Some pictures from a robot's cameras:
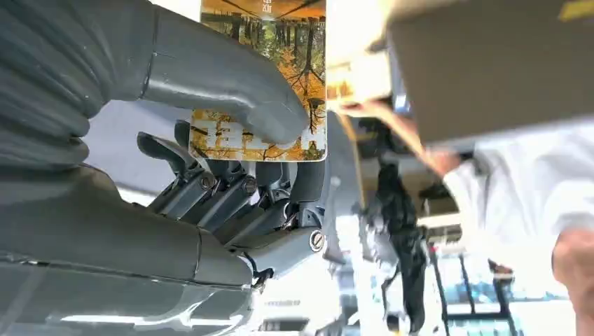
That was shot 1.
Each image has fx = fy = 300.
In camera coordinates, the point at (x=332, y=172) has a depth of 3.65 meters.
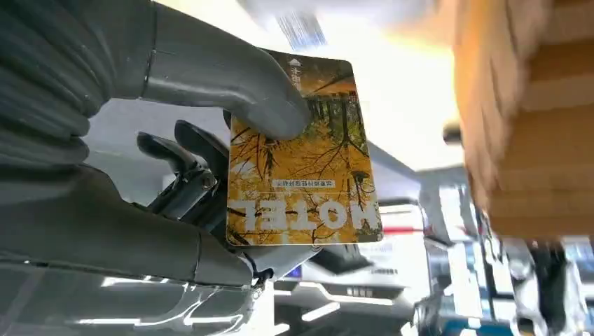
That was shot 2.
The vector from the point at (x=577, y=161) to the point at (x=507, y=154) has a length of 0.03 meters.
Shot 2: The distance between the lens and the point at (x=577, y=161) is 0.14 meters.
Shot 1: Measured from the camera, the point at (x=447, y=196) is 2.50 meters away.
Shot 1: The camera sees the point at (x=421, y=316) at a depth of 1.70 meters.
